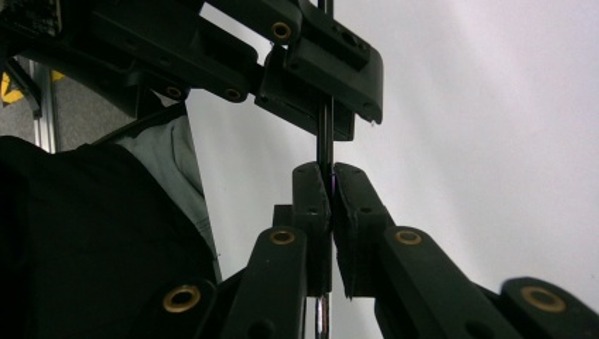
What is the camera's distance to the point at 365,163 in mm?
189

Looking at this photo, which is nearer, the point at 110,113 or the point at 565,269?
the point at 565,269

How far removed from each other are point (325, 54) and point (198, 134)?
161 millimetres

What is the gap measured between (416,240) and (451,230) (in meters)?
0.121

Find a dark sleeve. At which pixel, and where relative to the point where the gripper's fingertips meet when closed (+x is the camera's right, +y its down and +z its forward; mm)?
(85, 247), offset (-183, 58, 136)

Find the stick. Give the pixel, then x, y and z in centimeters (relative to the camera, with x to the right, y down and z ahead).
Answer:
(325, 139), at (0.8, -0.9, 9.1)

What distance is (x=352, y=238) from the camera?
7.4 centimetres

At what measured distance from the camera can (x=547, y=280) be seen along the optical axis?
158 mm

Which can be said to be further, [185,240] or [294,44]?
[185,240]

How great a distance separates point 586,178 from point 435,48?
0.110 m

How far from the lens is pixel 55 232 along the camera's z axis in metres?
0.244

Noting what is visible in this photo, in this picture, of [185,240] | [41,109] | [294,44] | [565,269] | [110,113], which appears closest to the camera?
[294,44]

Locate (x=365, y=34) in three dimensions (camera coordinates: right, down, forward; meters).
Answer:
(0.044, -0.090, 0.205)

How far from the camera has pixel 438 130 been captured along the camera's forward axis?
7.22 inches

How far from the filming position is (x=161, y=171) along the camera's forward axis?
1.122 feet

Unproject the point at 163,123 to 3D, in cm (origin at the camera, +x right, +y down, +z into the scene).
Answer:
(-19.8, -6.6, 44.6)

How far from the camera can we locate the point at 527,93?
0.177 m

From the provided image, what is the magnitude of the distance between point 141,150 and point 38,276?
0.172m

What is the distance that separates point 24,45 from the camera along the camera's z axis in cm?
9.5
